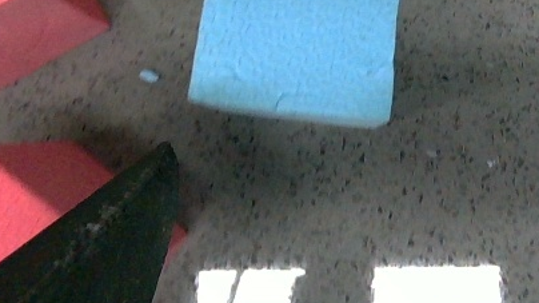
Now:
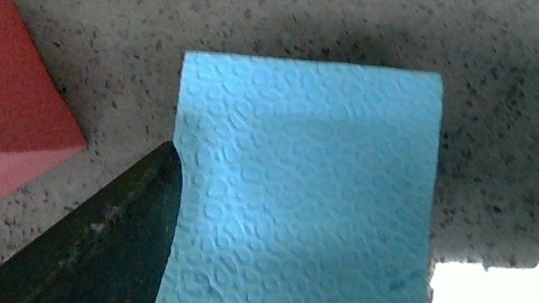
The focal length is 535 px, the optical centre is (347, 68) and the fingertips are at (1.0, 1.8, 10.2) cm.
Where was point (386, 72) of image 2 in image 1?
out of view
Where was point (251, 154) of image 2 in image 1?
out of view
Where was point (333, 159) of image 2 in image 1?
out of view
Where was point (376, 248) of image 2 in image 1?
[358, 46]
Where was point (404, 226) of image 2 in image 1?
[378, 30]
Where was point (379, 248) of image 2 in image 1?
[359, 45]
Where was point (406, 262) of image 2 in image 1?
[379, 53]
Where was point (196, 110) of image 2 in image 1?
out of view
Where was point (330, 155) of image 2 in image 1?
out of view
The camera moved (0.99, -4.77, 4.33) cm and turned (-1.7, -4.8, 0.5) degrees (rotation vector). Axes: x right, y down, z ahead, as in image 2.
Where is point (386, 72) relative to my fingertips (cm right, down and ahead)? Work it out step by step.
Same point in image 1: out of view, so can't triangulate
Depth ≈ 11.2 cm
Right of the camera = (x − centre x) × depth / focal length = (386 − 347) × 11.2 / 535 = 0.8 cm
Down from the camera = (y − centre y) × depth / focal length = (72 − 68) × 11.2 / 535 = 0.1 cm
Offset = (right, down, depth) − fingertips = (0.8, 0.1, 11.2) − (1.0, 1.8, 10.2) = (-0.2, -1.7, 1.0) cm
If I closed now, would that point be between the fingertips? no
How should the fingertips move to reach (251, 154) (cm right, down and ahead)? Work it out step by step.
Same point in image 1: out of view, so can't triangulate
Depth ≈ 11.1 cm
Right of the camera = (x − centre x) × depth / focal length = (251 − 347) × 11.1 / 535 = -2.0 cm
Down from the camera = (y − centre y) × depth / focal length = (154 − 68) × 11.1 / 535 = 1.8 cm
Offset = (right, down, depth) − fingertips = (-2.0, 1.8, 11.1) − (1.0, 1.8, 10.2) = (-3.0, 0.0, 0.9) cm
If I closed now, would that point be between the fingertips? maybe
